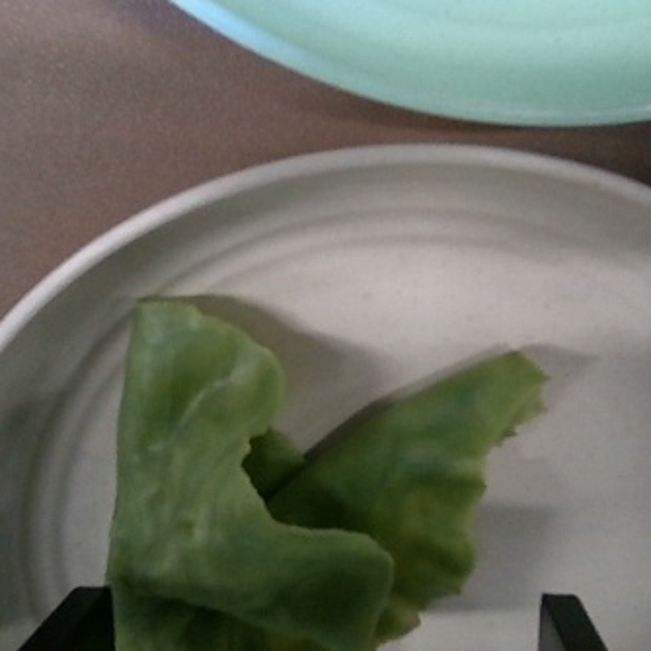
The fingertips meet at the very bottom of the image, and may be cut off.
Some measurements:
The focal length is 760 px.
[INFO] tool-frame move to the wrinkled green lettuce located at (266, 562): 0.01 m to the left, 0.03 m up, 0.04 m back
